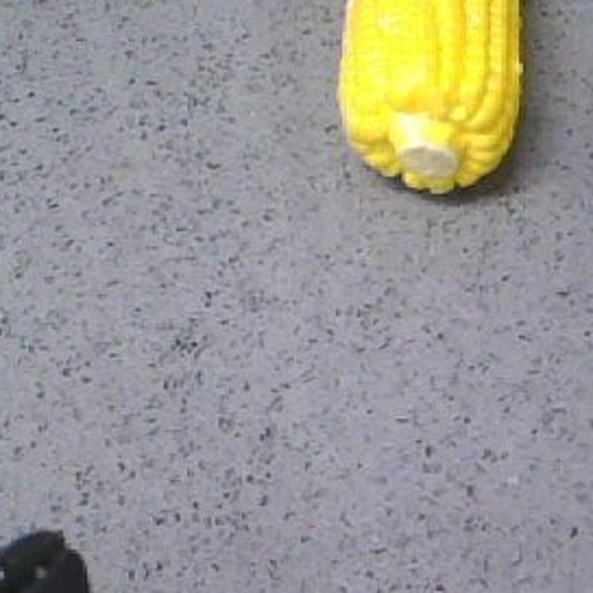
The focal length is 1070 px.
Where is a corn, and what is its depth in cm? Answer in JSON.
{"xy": [432, 27], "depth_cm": 28.8}
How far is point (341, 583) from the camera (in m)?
0.256
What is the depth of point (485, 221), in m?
0.311
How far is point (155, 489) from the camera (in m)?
0.267
